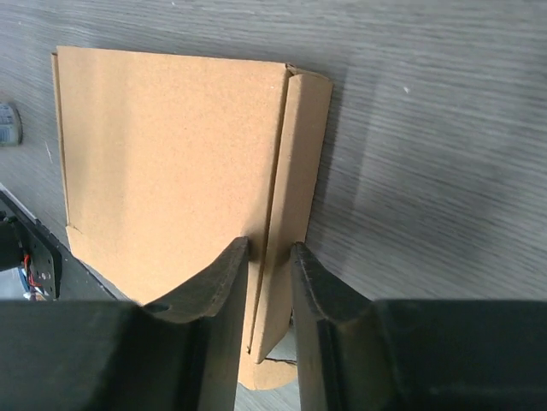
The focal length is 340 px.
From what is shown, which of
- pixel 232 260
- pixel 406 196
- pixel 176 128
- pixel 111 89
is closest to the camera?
pixel 232 260

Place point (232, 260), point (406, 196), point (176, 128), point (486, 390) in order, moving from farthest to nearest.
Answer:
point (176, 128)
point (406, 196)
point (232, 260)
point (486, 390)

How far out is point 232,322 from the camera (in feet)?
0.282

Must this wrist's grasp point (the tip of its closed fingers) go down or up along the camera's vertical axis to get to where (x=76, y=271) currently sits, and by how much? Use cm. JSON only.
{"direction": "down", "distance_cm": 5.4}

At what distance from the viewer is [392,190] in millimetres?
135

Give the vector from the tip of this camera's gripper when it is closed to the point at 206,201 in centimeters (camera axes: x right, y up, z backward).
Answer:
(-3.0, 2.0, -1.0)

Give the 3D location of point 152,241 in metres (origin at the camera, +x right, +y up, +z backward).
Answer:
(-0.071, -0.021, -0.195)

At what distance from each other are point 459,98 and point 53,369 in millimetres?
130

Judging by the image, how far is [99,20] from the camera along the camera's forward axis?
237 mm

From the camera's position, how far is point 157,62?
163 millimetres

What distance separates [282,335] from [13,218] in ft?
1.391

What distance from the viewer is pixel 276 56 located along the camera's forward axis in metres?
0.155

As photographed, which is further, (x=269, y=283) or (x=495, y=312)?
(x=269, y=283)

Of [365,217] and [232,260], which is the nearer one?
[232,260]

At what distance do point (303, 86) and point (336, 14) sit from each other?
3.8 centimetres

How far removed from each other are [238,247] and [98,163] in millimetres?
141

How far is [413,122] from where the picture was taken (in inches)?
4.92

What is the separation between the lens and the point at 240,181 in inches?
5.67

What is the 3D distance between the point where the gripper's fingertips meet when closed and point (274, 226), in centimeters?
1.4

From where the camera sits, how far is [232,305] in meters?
0.088

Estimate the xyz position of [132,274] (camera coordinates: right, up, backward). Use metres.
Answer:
(-0.092, -0.045, -0.216)

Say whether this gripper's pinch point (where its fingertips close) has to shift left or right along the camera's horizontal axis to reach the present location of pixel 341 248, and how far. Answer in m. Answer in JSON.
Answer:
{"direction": "right", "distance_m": 0.034}

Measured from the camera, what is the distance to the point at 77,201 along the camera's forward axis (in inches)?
9.73

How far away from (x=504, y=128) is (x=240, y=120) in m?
0.095

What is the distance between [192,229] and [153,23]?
0.132 meters

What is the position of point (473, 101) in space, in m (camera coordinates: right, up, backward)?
(0.067, 0.035, -0.112)

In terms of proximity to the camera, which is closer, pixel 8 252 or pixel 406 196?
pixel 406 196
